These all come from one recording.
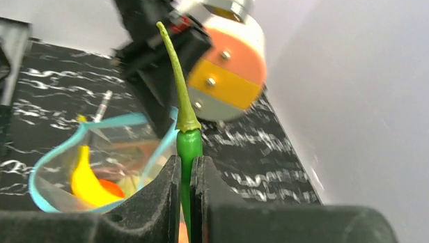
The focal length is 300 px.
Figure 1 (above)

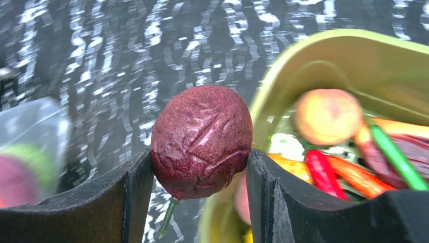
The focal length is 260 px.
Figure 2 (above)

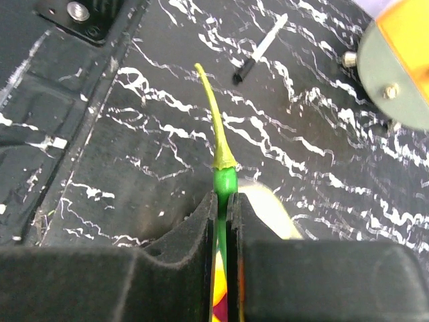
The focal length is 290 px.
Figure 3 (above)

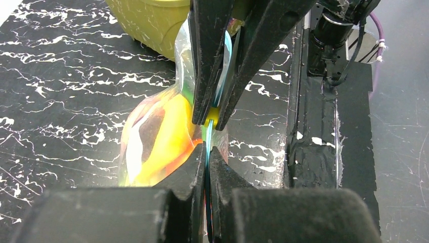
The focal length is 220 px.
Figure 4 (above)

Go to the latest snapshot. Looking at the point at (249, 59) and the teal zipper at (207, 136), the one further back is the teal zipper at (207, 136).
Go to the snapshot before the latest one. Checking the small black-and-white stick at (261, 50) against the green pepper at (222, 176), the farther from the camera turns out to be the small black-and-white stick.
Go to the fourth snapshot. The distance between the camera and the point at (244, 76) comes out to 116 mm.
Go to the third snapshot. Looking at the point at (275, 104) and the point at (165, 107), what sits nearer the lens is the point at (165, 107).
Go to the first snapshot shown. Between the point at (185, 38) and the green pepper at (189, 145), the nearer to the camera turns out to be the green pepper at (189, 145).
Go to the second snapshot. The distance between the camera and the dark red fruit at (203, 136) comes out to 121 mm.
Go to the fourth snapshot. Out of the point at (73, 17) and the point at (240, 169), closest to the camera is the point at (240, 169).
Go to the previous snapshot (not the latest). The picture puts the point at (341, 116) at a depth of 479 mm.
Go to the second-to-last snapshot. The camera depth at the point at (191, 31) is 386 mm.
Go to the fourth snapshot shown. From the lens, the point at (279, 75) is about 417 mm away.
